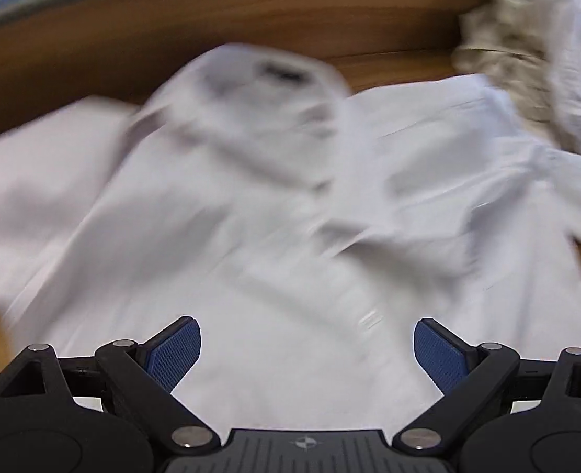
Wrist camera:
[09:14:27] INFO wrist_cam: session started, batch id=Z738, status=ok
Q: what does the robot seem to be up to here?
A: it looks like it's getting ready to handle or fold a piece of clothing.
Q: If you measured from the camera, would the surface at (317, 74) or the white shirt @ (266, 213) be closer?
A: white shirt @ (266, 213)
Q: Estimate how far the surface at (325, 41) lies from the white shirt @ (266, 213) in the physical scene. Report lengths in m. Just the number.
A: 0.272
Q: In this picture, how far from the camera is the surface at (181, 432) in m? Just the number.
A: 0.063
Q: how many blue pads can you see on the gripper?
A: there are two blue pads.
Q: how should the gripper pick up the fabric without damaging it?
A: pinch a raised fold gently
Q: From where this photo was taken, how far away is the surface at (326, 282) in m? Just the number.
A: 0.297
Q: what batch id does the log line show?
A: the batch id is Z738.
